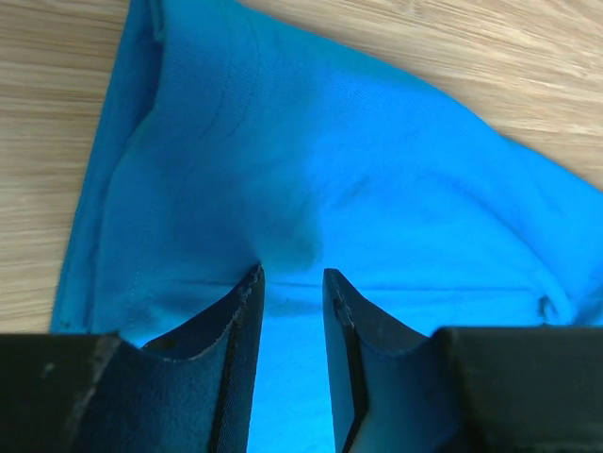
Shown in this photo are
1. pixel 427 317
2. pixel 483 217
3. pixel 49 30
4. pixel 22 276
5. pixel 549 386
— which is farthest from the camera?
pixel 427 317

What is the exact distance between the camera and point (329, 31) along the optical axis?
11.2 centimetres

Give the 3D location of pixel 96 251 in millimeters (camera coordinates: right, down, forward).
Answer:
(-64, 7, 114)

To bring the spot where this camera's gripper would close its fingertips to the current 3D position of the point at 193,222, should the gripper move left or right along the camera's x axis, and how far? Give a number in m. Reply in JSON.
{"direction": "left", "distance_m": 0.033}

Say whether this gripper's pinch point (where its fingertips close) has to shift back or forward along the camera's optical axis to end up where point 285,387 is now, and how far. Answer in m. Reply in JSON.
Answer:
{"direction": "forward", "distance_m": 0.049}

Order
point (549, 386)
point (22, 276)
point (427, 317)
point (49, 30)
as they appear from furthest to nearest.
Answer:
point (427, 317) → point (22, 276) → point (49, 30) → point (549, 386)

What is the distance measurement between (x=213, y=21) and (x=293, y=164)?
5.1 cm

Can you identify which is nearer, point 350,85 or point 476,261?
point 350,85

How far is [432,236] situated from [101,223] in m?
0.142

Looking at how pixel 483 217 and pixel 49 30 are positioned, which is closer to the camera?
pixel 49 30

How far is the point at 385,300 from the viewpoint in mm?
193

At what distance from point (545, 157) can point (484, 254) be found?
0.209 feet

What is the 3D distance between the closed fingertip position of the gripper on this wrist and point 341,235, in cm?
2.6

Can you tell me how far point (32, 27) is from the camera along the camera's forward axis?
8.1 cm

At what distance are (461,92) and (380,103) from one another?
4.6cm

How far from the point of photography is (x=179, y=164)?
0.369ft

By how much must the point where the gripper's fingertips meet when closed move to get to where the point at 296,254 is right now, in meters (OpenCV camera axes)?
(0.001, -0.008, 0.001)

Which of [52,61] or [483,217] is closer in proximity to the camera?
[52,61]

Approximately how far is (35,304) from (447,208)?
0.166m

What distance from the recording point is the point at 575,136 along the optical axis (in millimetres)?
207

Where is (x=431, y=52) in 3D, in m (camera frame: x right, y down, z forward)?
(0.047, -0.064, 0.133)

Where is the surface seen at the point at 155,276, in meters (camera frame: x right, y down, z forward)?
(-0.051, 0.017, 0.128)

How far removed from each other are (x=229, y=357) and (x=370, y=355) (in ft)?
0.093

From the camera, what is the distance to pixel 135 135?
0.332 feet

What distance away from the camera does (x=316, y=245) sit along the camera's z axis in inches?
6.00

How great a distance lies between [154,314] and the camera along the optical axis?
0.444 ft

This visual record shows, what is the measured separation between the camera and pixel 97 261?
0.377ft
